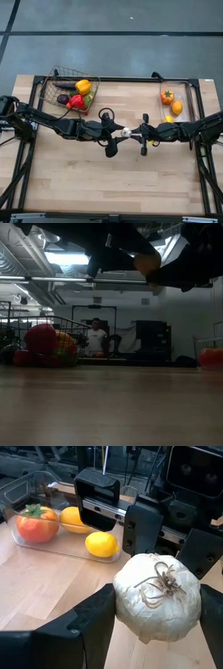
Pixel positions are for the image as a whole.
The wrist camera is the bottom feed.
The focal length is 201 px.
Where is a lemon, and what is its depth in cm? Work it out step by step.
Pixel: (101, 544)
Edge pixels: (89, 550), (115, 537)
Span in pixels = √((115 - 89)² + (550 - 537)²) = 29 px
Actual span ≈ 5.8 cm
Distance from the camera = focal length × actual span / span in pixels = 201 × 5.8 / 29 = 40.2 cm
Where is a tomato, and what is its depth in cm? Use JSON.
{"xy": [36, 524], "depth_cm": 38.6}
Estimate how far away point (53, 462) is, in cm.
268.8
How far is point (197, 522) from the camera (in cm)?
15.8
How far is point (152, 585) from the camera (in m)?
0.093
